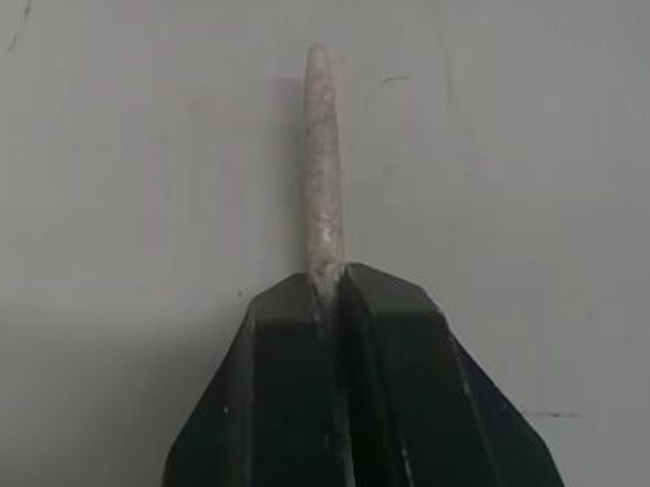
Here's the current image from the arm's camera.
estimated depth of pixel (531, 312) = 4in
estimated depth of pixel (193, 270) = 4in
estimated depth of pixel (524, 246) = 4in
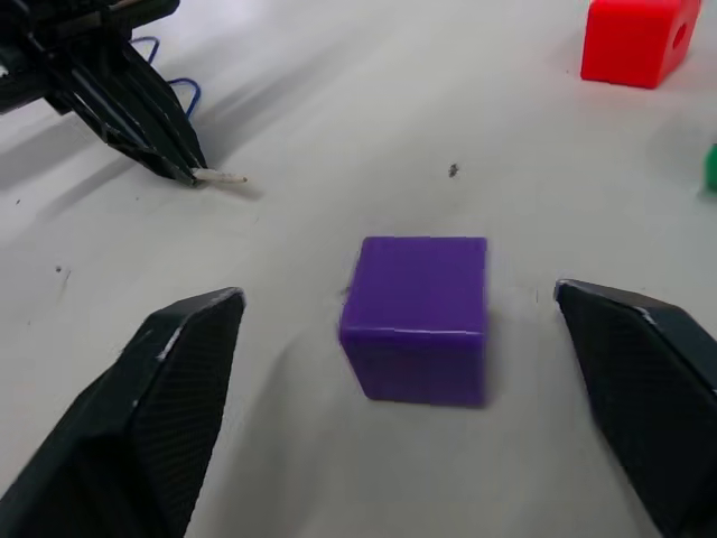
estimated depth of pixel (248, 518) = 4in
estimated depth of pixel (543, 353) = 4in
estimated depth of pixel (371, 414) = 4in
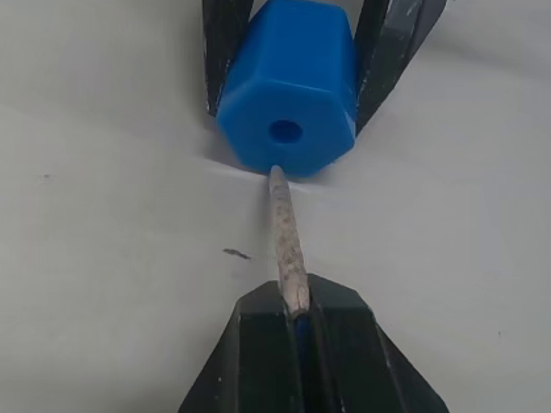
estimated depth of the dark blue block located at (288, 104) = 5in
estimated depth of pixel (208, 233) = 5in
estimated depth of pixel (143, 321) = 4in
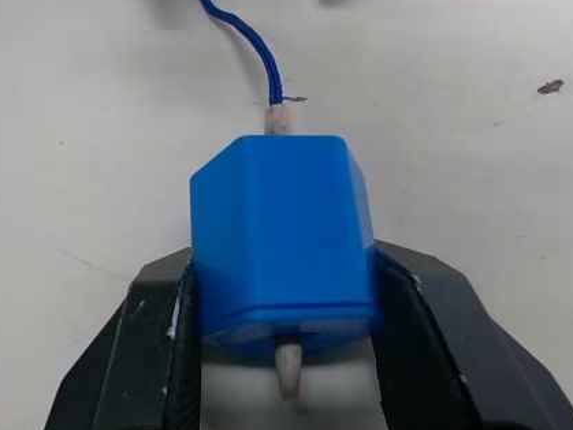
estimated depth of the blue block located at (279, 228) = 3in
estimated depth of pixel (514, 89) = 5in
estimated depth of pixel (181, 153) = 4in
